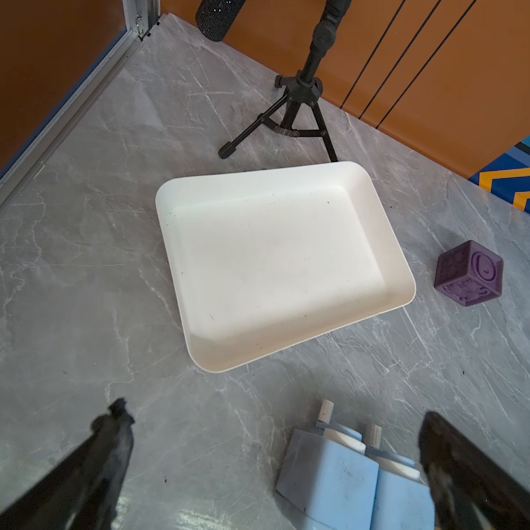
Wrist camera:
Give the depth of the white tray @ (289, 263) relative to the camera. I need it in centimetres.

About 36.1 centimetres from the camera.

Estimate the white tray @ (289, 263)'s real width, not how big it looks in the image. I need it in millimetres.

About 193 millimetres.

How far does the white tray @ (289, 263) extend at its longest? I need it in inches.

It's 10.8 inches long.

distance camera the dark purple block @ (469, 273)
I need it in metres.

It's roughly 0.379 metres from the lens.

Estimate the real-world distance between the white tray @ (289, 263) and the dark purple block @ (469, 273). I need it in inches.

I get 9.1 inches.

